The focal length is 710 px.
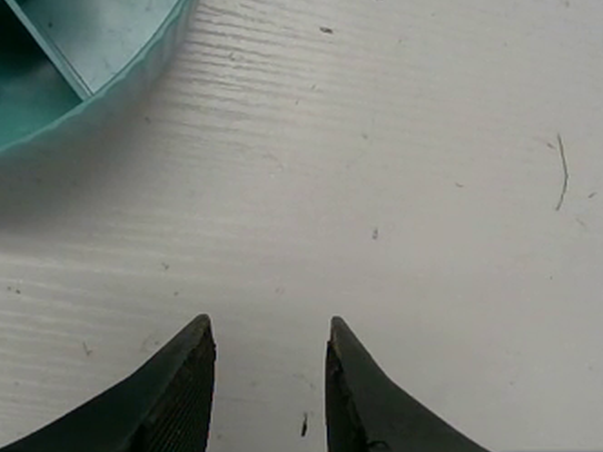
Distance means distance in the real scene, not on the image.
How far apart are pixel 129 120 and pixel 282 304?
82 millimetres

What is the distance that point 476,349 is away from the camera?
270 millimetres

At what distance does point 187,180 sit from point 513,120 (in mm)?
122

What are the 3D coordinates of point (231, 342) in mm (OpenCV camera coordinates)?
(-25, 41, 251)

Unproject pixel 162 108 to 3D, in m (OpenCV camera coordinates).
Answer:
(-0.047, -0.040, 0.241)

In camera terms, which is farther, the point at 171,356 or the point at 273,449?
the point at 273,449

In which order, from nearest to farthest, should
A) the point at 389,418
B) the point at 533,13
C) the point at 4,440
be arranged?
the point at 389,418 → the point at 4,440 → the point at 533,13

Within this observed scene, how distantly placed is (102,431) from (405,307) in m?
0.19

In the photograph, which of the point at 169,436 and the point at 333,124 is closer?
the point at 169,436

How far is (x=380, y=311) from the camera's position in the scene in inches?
10.30

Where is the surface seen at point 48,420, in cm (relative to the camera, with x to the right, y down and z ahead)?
(-8.7, 6.7, 24.1)

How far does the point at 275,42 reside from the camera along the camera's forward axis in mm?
247

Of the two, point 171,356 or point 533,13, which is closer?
point 171,356

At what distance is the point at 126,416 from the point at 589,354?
235 mm

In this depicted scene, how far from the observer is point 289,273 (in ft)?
0.83

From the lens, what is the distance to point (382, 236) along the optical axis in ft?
0.85

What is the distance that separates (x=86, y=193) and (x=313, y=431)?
0.385ft

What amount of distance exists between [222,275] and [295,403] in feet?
0.18

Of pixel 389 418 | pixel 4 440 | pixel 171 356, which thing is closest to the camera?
pixel 389 418

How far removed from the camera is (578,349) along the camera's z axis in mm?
279

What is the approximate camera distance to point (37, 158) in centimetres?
23.4

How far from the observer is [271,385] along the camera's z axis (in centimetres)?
25.5

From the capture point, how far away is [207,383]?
5.62 inches
